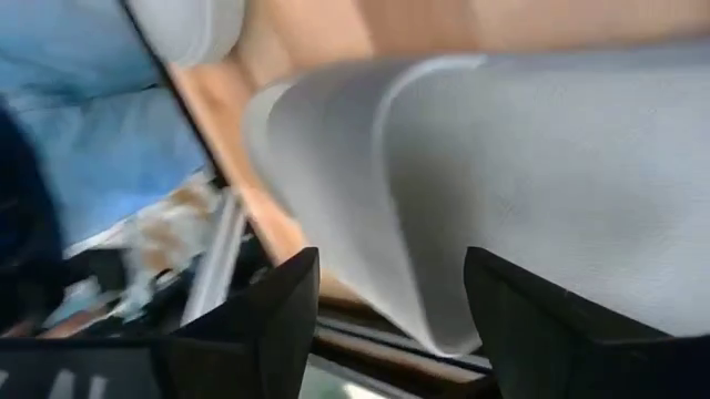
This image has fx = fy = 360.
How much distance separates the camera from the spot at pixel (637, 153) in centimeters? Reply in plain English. The z-distance from the camera to the spot at pixel (637, 153) is 10.2cm.
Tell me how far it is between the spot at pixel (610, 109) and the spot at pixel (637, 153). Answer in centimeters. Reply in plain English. Measured in 3D, the distance from the spot at pixel (610, 109) to the spot at pixel (637, 153) is 1.5cm.
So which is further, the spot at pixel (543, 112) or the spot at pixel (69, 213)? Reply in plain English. Ranking the spot at pixel (543, 112) and the spot at pixel (69, 213) by depth, the farther comes out as the spot at pixel (69, 213).
